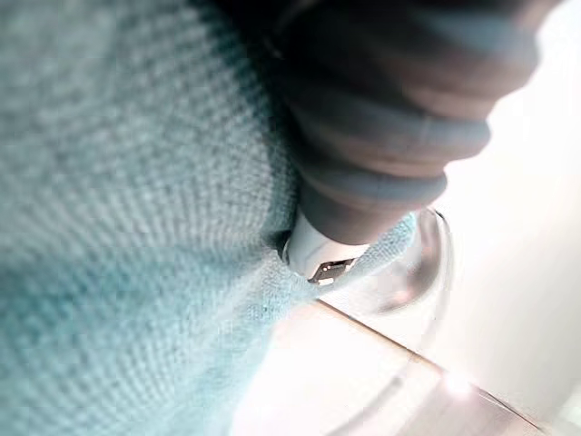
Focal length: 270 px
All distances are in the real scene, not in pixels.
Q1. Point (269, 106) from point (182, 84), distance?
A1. 2.1cm.

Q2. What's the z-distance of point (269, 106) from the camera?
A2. 6.7cm.

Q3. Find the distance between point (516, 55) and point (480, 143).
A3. 1.8cm.

